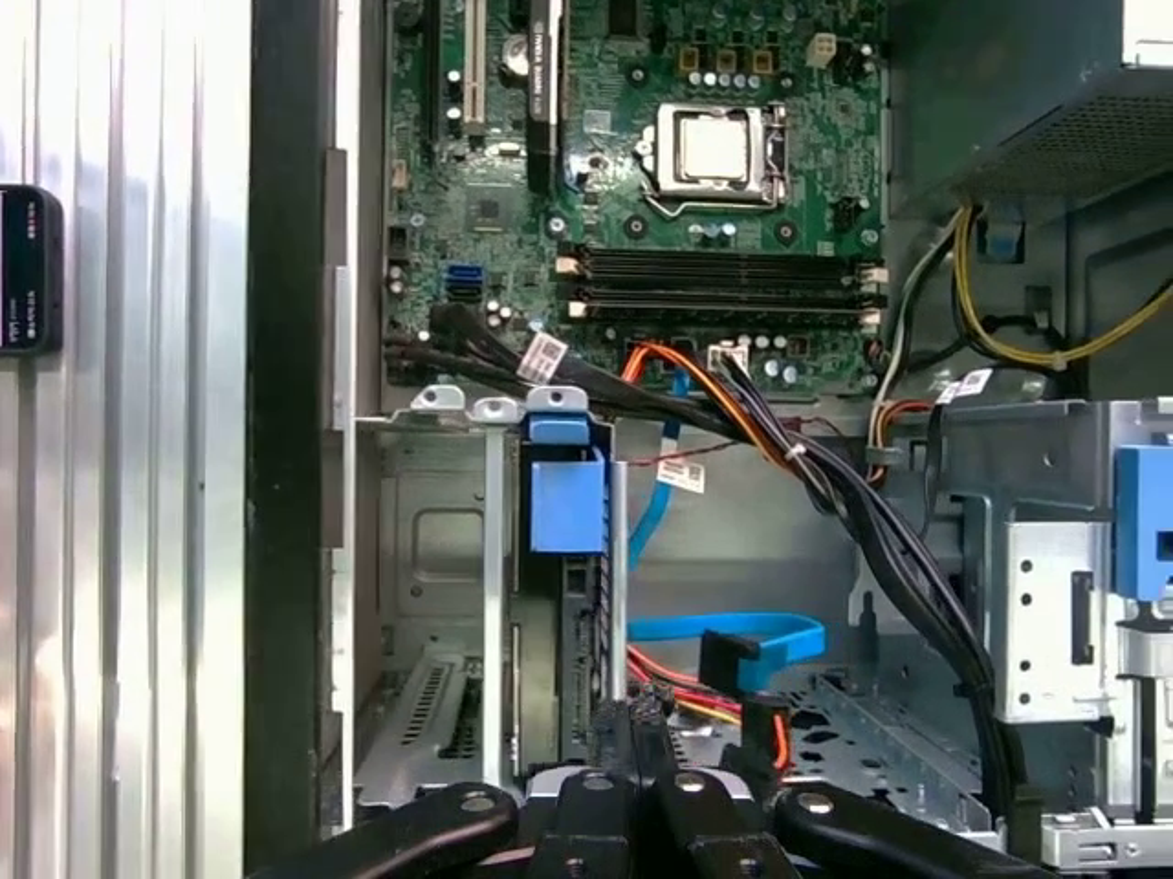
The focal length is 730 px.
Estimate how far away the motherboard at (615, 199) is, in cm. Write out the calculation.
Real span ~ 24.5 cm
Edges: (387, 199), (882, 199)
Span in the image = 882 - 387 = 495 px
Depth = focal length * real span / span in the image = 730 * 24.5 / 495 = 36.1 cm
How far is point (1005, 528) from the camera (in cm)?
21.7
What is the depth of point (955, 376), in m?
0.38
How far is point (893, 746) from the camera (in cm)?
28.5
